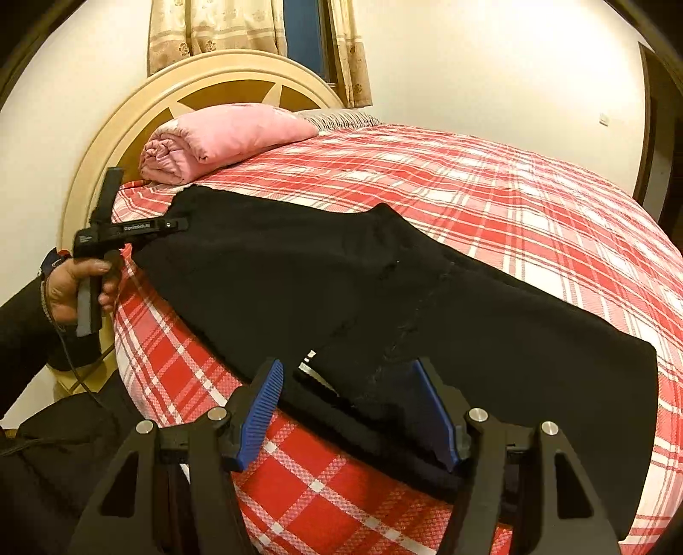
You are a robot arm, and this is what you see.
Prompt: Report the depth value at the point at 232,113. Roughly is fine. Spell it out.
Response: Sixty-two centimetres

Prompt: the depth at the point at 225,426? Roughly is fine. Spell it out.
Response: Seven centimetres

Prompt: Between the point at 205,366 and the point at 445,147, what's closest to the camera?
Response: The point at 205,366

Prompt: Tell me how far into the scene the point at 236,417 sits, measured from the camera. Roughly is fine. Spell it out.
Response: Seven centimetres

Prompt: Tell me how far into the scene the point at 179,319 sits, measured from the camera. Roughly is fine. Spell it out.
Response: Twenty-two centimetres

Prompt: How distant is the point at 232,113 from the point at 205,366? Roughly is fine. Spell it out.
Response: Seventy-nine centimetres

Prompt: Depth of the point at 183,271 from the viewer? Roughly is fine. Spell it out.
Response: Twenty-four centimetres

